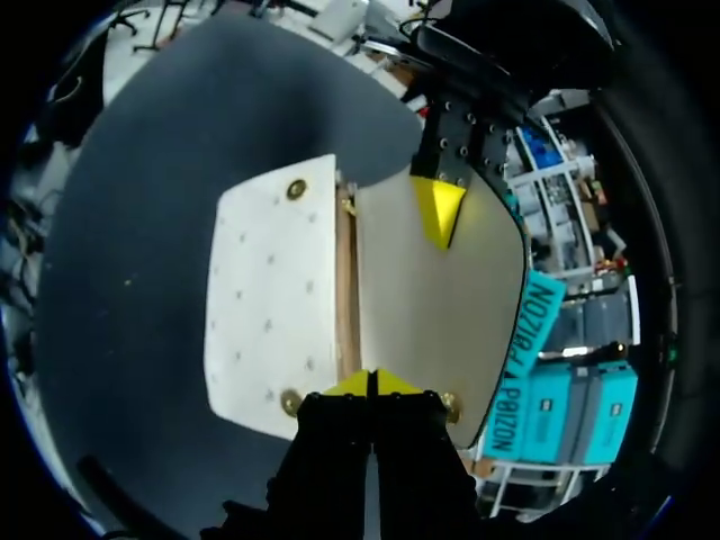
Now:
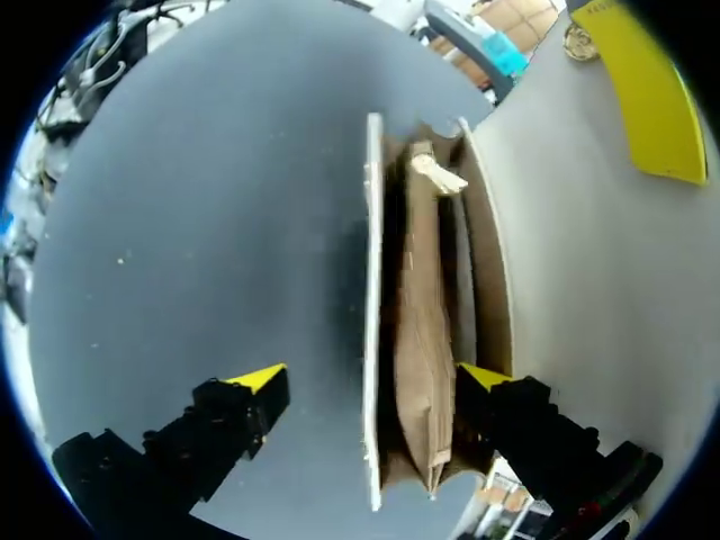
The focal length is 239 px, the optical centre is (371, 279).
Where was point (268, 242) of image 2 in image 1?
hidden
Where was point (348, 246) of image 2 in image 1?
hidden
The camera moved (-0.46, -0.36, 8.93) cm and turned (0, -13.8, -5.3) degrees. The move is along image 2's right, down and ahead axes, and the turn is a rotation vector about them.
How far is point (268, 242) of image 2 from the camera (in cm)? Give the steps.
Same point in image 1: hidden, so can't triangulate
Depth by eye ~ 17.7 cm
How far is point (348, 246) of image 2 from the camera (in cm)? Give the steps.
Same point in image 1: hidden, so can't triangulate
Depth by eye ~ 21.3 cm
